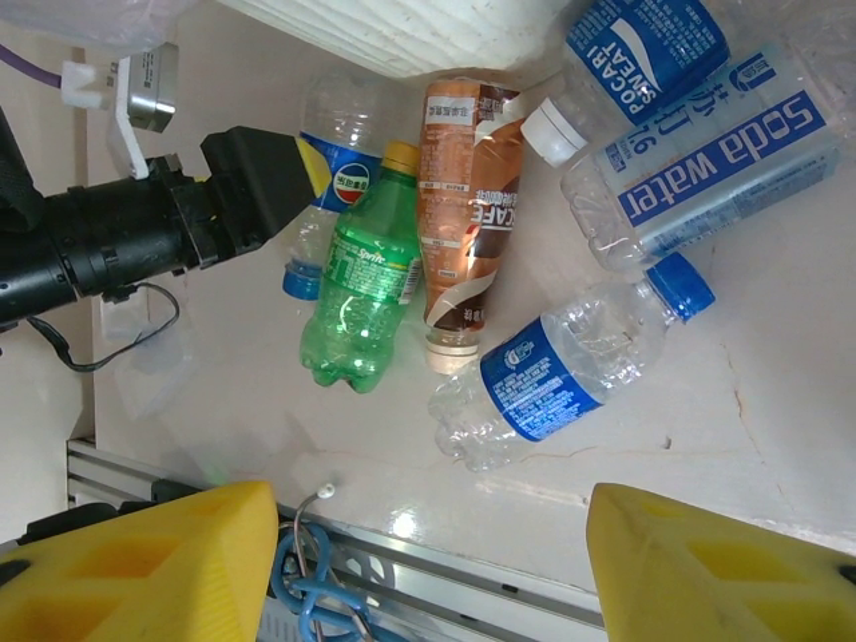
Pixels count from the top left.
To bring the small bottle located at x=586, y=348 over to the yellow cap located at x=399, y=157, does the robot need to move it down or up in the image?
up
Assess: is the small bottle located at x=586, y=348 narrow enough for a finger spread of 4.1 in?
yes
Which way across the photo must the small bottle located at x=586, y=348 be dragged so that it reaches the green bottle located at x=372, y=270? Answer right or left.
left
